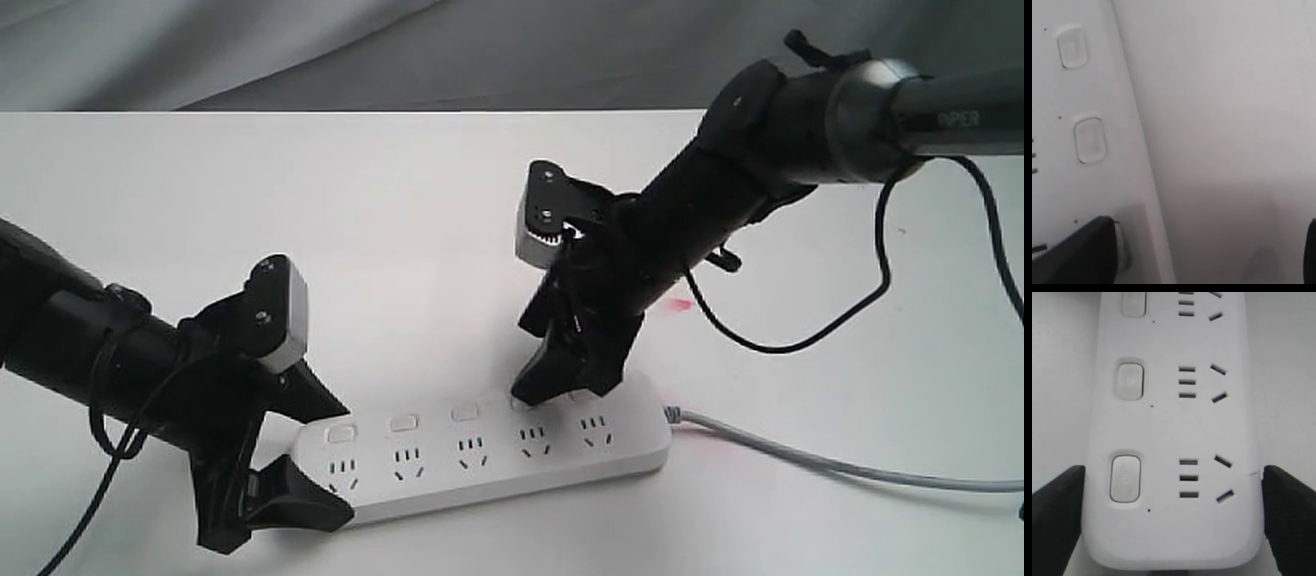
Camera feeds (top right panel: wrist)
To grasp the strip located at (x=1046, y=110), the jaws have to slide left.
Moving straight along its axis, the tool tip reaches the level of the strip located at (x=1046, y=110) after 4 centimetres.
